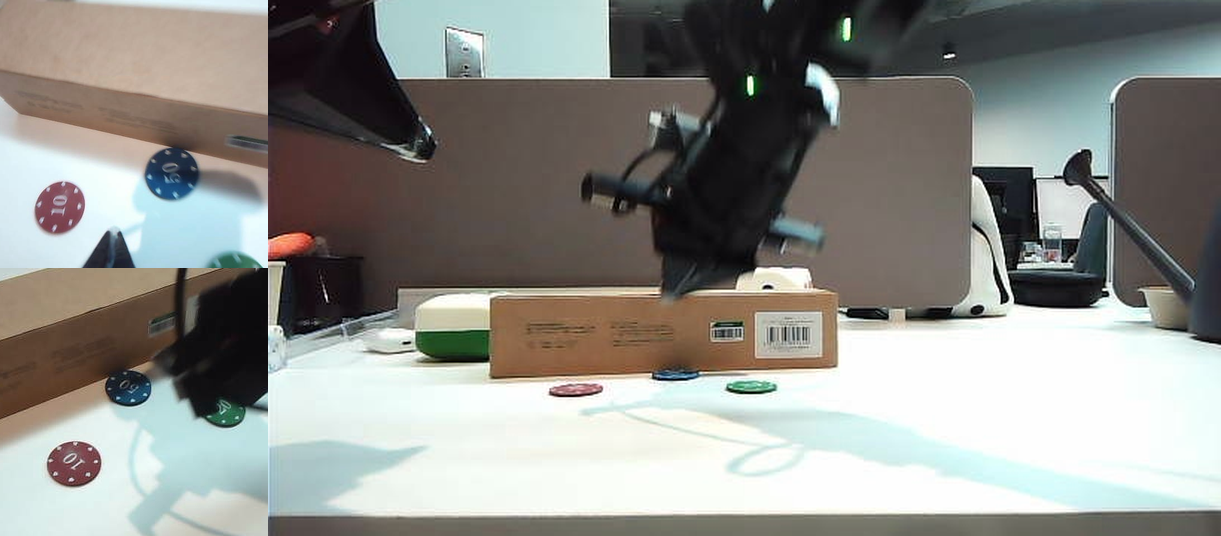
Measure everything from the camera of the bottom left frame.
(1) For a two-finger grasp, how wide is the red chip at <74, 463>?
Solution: 3.8 cm
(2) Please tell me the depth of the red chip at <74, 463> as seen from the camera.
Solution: 31.0 cm
